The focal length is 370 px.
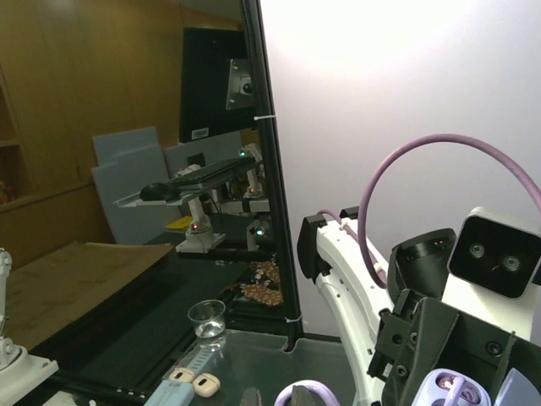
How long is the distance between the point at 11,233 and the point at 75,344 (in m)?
1.272

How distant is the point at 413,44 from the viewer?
588 mm

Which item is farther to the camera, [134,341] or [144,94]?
[144,94]

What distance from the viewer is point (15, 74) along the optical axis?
279.4 centimetres

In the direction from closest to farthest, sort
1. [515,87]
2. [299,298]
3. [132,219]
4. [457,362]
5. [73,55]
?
[457,362], [515,87], [299,298], [73,55], [132,219]

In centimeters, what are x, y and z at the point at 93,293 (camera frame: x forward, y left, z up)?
(240.7, 117.4, -59.8)

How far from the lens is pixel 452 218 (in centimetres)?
65.2

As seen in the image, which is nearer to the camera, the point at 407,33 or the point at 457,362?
the point at 457,362

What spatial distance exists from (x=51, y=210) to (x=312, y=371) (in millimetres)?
3075

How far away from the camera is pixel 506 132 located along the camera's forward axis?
22.61 inches

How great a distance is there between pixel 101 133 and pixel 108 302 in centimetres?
179.0

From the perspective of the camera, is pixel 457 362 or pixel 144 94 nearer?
pixel 457 362

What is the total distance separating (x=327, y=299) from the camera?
1.800 ft

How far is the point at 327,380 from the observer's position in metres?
0.715

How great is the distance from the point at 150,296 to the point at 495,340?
8.930ft

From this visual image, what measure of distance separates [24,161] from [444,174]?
317.6 centimetres

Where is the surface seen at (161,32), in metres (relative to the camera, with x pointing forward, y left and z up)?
(3.902, 1.173, 1.825)

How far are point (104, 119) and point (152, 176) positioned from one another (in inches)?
30.14

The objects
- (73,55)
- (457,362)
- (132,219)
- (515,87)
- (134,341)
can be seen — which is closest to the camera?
(457,362)

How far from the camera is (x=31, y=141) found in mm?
2919

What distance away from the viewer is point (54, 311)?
223.5cm

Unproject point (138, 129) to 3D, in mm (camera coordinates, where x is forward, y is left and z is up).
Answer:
(3761, 1363, 753)

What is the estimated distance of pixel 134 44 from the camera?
3653 mm
